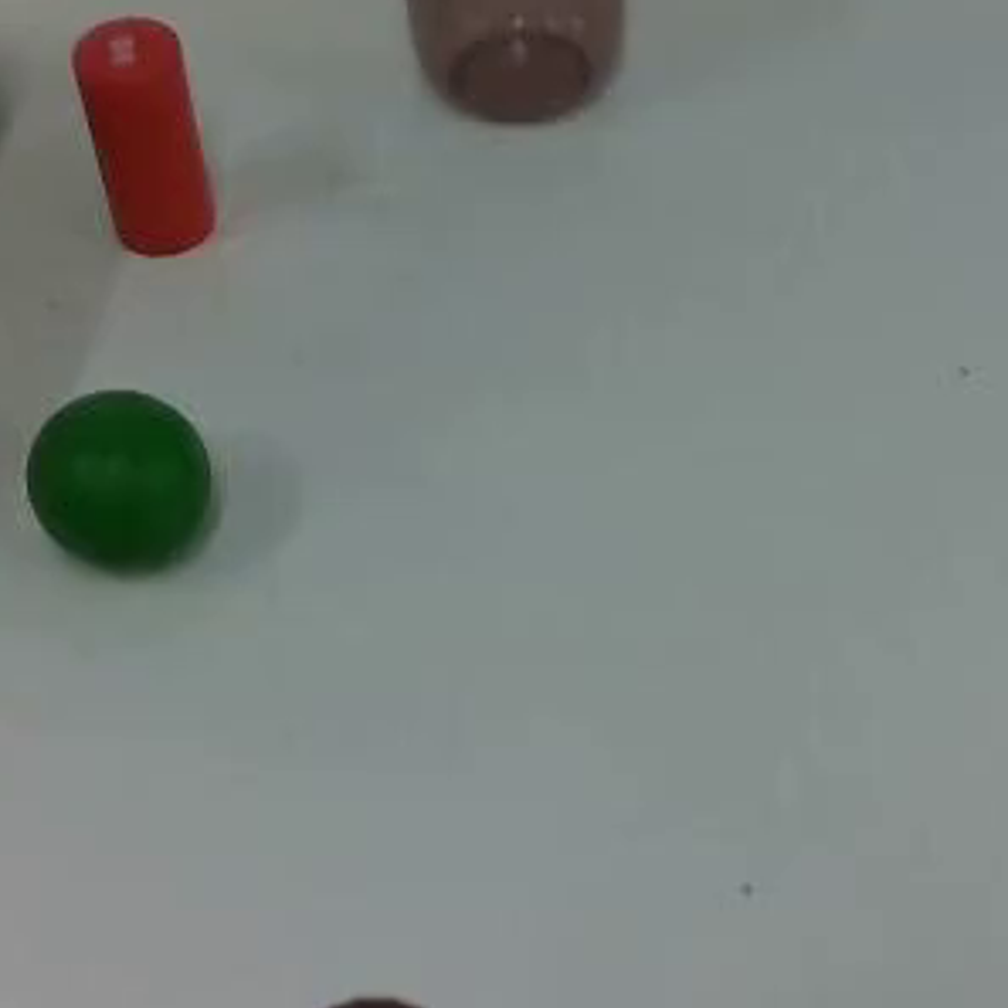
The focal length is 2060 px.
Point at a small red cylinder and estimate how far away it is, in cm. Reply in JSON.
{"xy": [134, 79], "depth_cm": 55.3}
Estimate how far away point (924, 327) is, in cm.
55.5
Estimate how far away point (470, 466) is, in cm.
53.0
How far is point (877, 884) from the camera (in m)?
0.440
